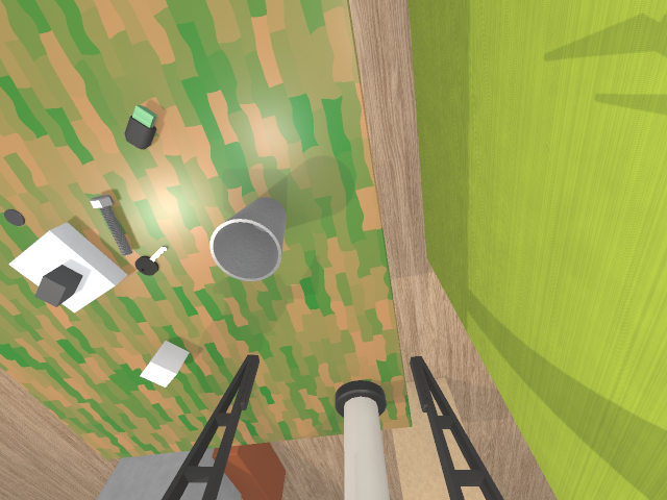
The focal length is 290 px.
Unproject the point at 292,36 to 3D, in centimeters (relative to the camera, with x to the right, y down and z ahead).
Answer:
(-3.8, -19.7, 26.4)

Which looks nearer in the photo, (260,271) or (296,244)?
(260,271)

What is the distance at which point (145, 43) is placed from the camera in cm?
26.8

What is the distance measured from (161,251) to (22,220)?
168 mm

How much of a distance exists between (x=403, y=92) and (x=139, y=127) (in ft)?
2.40

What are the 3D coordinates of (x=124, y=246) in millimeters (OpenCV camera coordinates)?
(-263, -5, 358)

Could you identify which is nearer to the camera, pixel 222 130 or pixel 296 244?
pixel 222 130

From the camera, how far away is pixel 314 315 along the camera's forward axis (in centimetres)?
42.3

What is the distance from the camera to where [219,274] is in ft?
1.28

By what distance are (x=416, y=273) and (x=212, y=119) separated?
0.94 m

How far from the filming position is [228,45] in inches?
10.53

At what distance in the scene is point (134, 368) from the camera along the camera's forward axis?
0.49 metres

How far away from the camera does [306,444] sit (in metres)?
1.68

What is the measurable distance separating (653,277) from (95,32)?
521 millimetres

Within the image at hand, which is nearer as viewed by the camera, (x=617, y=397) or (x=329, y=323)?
(x=617, y=397)

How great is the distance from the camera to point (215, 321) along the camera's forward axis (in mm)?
432

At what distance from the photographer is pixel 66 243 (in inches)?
13.52
